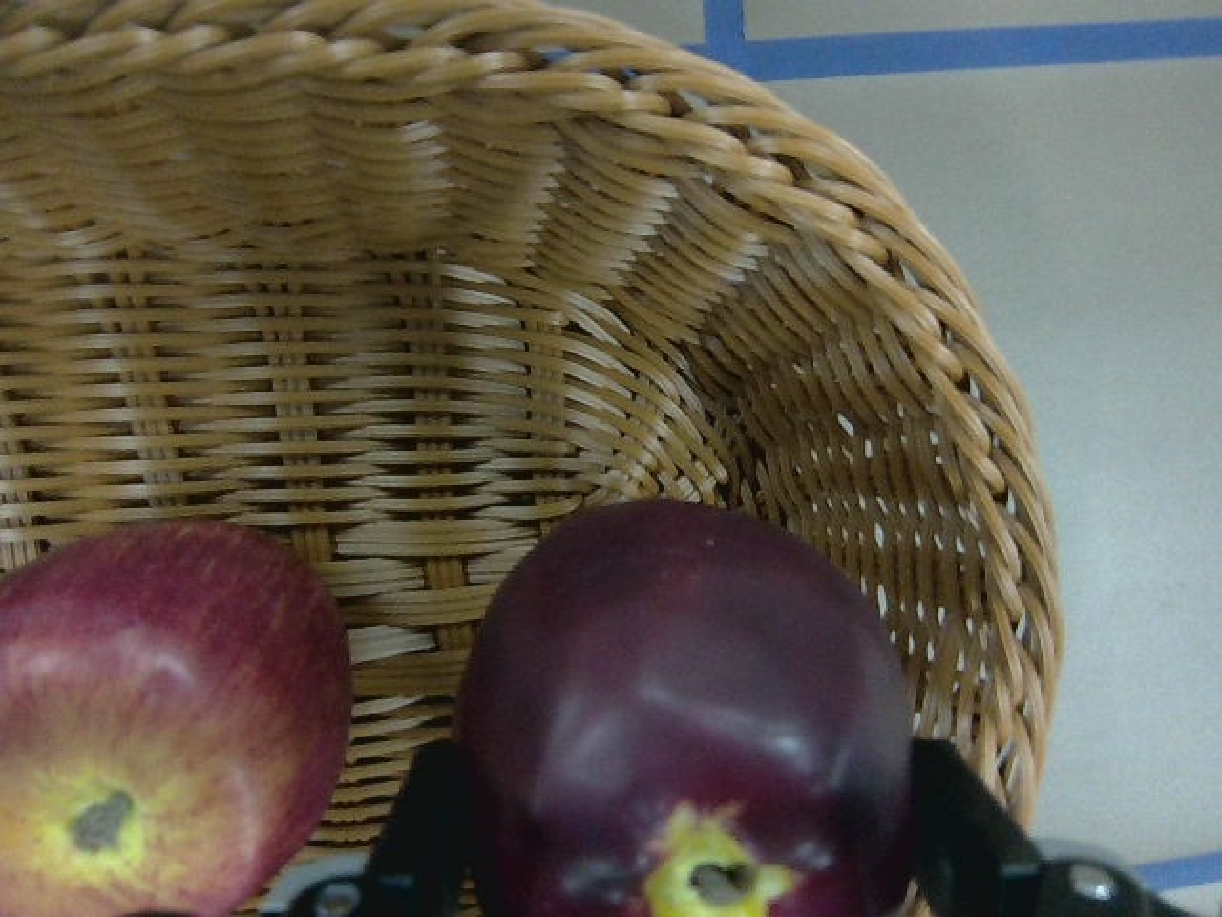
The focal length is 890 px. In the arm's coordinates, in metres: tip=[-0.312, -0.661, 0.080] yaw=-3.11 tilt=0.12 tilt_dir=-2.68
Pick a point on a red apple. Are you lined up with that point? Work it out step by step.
Red apple: at (176, 669)
Going straight down, the gripper lands at: (680, 778)
Offset right in the image: about -0.084 m
Offset up in the image: about 0.026 m
Image right, in the arm's axes = (cos(yaw), sin(yaw)) = (cos(-3.11), sin(-3.11)) = (-1.000, -0.032)
Image up, in the arm's axes = (-sin(yaw), cos(yaw)) = (0.032, -1.000)
Move = offset right * image right + offset up * image up = -0.084 * (-1.000, -0.032) + 0.026 * (0.032, -1.000) = (0.085, -0.023) m
Goal = tip + move = (-0.312, -0.661) + (0.085, -0.023) = (-0.227, -0.684) m
Distance to move = sqrt(0.085^2 + (-0.023)^2) = 0.088 m
Lined up (within 0.02 m)? 0.088 >= 0.02, so no
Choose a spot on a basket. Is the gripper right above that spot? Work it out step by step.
Basket: at (388, 285)
Going straight down, the gripper lands at: (680, 778)
Offset right in the image: about -0.057 m
Offset up in the image: about 0.097 m
Image right, in the arm's axes = (cos(yaw), sin(yaw)) = (cos(-3.11), sin(-3.11)) = (-1.000, -0.032)
Image up, in the arm's axes = (-sin(yaw), cos(yaw)) = (0.032, -1.000)
Move = offset right * image right + offset up * image up = -0.057 * (-1.000, -0.032) + 0.097 * (0.032, -1.000) = (0.060, -0.095) m
Goal = tip + move = (-0.312, -0.661) + (0.060, -0.095) = (-0.252, -0.756) m
Distance to move = sqrt(0.060^2 + (-0.095)^2) = 0.112 m
Lined up (within 0.02 m)? 0.112 >= 0.02, so no
